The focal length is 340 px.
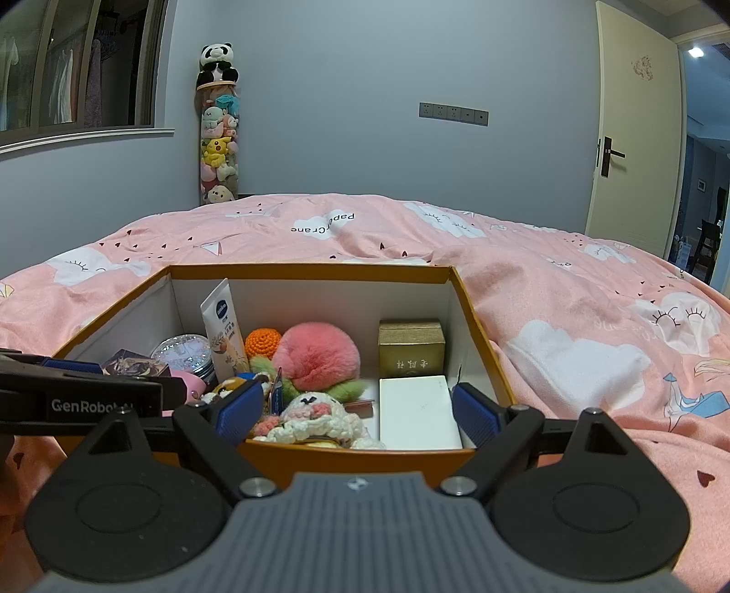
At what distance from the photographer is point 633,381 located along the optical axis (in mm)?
227

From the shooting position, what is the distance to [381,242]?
0.71m

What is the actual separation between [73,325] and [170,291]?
147mm

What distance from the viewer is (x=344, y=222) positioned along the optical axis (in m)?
0.80

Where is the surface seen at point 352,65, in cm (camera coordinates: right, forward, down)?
(-4.5, 176.3, -151.9)

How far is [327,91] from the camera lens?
6.097 ft

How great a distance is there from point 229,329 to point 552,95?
2288mm

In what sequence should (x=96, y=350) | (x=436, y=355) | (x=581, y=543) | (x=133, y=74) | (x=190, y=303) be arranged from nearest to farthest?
(x=581, y=543) < (x=96, y=350) < (x=436, y=355) < (x=190, y=303) < (x=133, y=74)

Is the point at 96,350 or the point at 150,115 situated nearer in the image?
the point at 96,350

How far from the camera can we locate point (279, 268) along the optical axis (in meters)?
0.32

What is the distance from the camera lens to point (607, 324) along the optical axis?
1.040ft

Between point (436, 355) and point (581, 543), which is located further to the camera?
point (436, 355)

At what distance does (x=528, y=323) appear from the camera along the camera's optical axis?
300 millimetres

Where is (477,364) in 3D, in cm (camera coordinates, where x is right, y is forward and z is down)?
(7.7, 21.2, 3.7)

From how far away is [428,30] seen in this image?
5.185 feet

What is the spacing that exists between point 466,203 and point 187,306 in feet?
6.58

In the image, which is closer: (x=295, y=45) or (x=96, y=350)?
(x=96, y=350)

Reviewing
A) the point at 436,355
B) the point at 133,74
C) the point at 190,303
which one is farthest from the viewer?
the point at 133,74

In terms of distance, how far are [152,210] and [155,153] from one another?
1.137 feet

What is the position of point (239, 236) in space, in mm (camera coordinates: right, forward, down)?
(-269, 724, -158)

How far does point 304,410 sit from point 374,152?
81.32 inches

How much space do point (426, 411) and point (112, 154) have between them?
1.86 metres

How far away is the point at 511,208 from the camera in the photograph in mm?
1973
